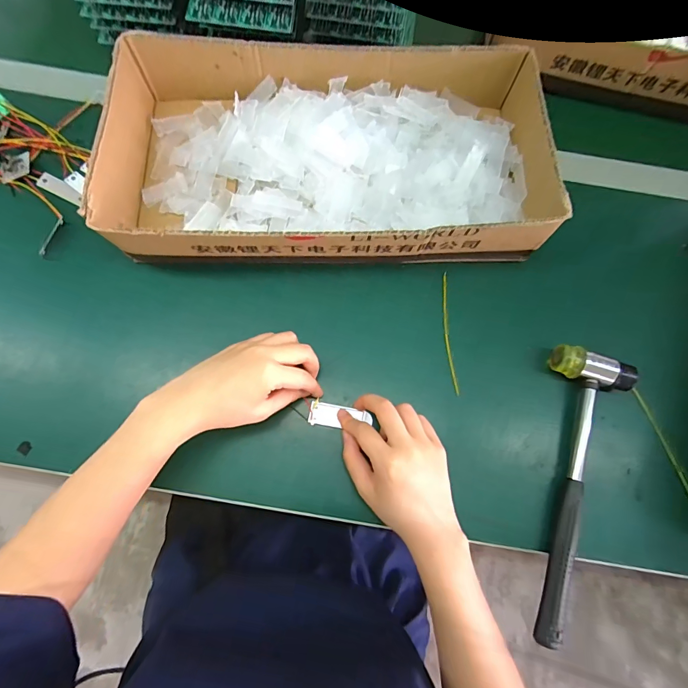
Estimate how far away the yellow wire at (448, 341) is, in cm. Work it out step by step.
Edge pixels: (443, 273), (456, 396)
Actual size ~ 12.5 cm
Size in the image = sqrt((456 - 443)**2 + (396 - 273)**2) = 124 px
Focal length ~ 390 px
Depth = focal length * actual size / size in the image = 390 * 12.5 / 124 = 39.3 cm
